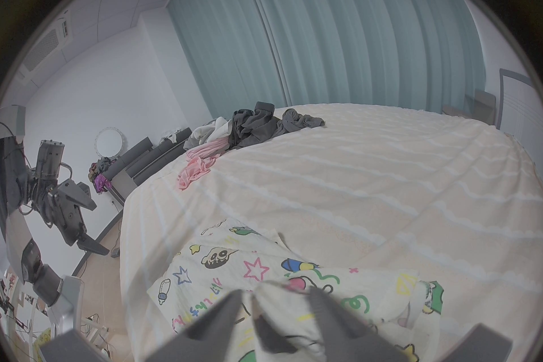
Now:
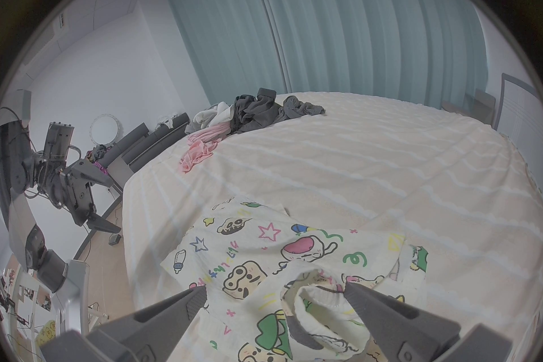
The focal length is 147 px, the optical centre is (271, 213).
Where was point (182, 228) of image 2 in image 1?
[173, 251]
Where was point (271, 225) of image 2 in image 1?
[258, 260]
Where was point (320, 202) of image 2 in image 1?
[319, 225]
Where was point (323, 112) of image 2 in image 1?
[323, 124]
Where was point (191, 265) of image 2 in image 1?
[173, 298]
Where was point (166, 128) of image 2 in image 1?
[169, 143]
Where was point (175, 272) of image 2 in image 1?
[159, 303]
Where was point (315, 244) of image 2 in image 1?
[307, 286]
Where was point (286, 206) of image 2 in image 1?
[280, 230]
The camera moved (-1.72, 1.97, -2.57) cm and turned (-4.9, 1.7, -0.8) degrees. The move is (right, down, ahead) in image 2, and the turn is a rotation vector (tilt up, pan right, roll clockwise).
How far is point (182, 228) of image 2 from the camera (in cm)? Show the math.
Same point in image 1: (173, 251)
Lens distortion: too large to triangulate
Depth ≈ 28.7 cm
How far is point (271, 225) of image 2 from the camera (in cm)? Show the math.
Same point in image 1: (258, 260)
Lens distortion: small
With the camera's turn undone = (258, 260) rotated by (4.9, -1.7, 0.8) degrees = (253, 246)
Shift in y = 246 − 225 = 21 px
Pixels from centre = 246 − 213 = 33 px
Depth = (focal length × move down − pixels from centre × move ahead) ÷ shift = (147 × 1.97 − 33 × (-2.57)) ÷ 21 = (289.59 − (-84.81)) ÷ 21 = 374.4 ÷ 21 = 17.8 cm
